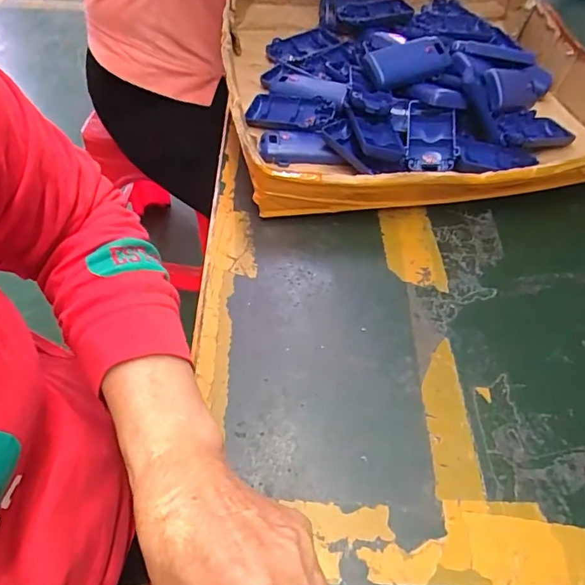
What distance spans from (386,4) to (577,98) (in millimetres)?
254

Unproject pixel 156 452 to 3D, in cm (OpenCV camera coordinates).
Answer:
(-7.0, 8.2, 24.0)

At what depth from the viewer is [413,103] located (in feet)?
1.618

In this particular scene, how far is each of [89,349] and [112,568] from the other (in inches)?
6.61

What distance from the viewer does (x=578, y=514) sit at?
0.983 ft

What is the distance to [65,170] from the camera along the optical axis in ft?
0.952

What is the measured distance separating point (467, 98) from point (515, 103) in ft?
0.245

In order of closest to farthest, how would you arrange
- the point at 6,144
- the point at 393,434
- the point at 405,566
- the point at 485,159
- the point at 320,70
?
the point at 6,144 < the point at 405,566 < the point at 393,434 < the point at 485,159 < the point at 320,70

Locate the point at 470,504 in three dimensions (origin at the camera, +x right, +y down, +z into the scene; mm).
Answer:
(114, 137, 300)

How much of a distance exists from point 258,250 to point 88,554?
0.265 meters

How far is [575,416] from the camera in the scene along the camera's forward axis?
0.340 m

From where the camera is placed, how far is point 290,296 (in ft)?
1.301

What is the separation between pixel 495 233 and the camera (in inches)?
17.79

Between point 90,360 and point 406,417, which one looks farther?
point 406,417

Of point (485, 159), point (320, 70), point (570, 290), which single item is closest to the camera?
point (570, 290)

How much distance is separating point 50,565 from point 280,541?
153mm

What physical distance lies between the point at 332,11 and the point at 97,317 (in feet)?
1.732

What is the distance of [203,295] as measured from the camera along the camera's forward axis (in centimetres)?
39.6

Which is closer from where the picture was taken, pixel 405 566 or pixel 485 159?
pixel 405 566

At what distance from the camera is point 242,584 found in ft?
0.627

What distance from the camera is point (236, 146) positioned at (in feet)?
1.609

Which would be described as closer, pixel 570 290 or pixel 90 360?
pixel 90 360

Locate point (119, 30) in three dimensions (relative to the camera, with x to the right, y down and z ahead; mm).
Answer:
(-255, -385, 726)
